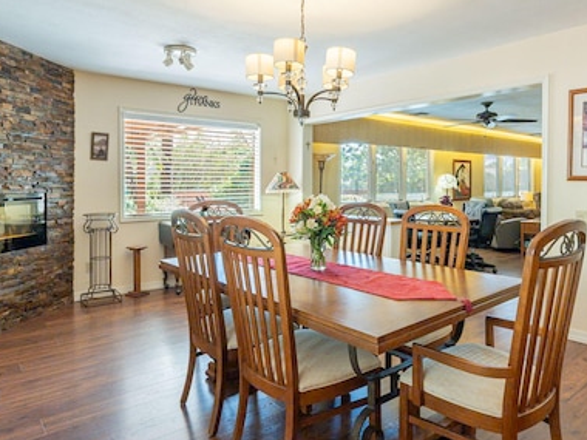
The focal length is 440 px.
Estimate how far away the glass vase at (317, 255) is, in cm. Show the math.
Edge pixels: (317, 241), (316, 271)
Physical span ≈ 17.0 cm
Span in pixels = √((317 − 316)² + (271 − 241)²) = 30 px
Distance from the camera = focal length × physical span / span in pixels = 440 × 17.0 / 30 = 249.3 cm
